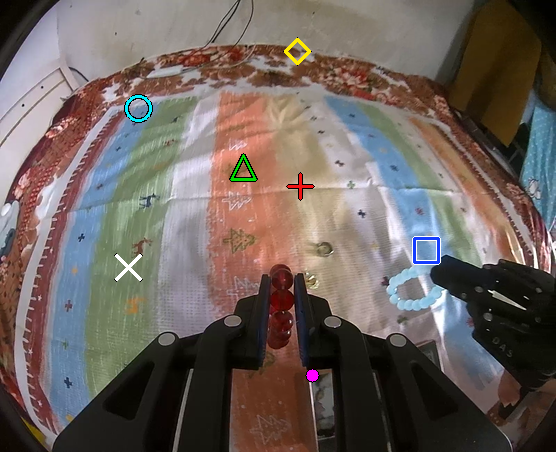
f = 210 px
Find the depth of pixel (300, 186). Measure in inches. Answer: 13.3
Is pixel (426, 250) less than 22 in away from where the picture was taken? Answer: Yes.
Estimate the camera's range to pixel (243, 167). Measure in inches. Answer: 13.8
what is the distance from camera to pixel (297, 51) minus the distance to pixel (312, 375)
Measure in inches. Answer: 18.8
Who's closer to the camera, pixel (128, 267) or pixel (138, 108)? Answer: pixel (128, 267)
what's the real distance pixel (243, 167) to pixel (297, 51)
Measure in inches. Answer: 28.8
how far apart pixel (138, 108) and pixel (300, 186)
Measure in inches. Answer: 21.6
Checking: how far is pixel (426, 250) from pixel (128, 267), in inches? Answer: 18.1
